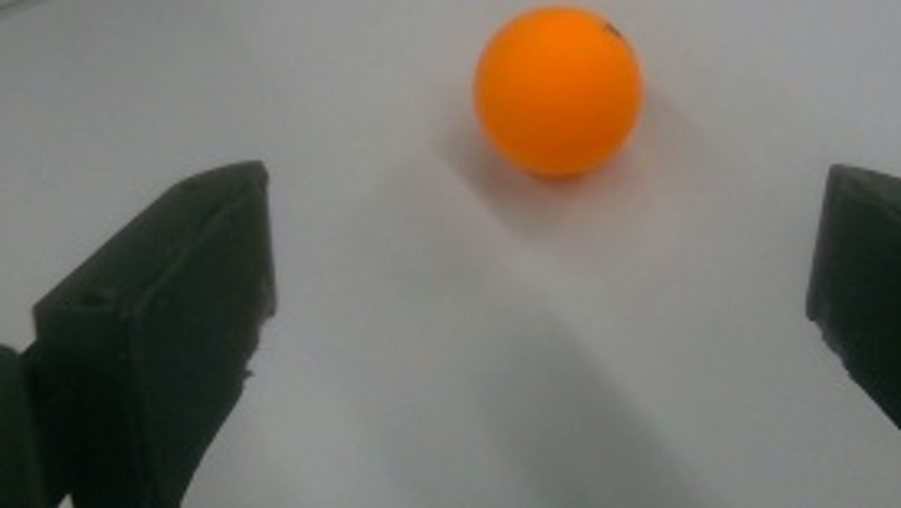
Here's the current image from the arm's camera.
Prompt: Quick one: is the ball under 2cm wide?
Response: no

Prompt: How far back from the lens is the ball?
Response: about 15.8cm

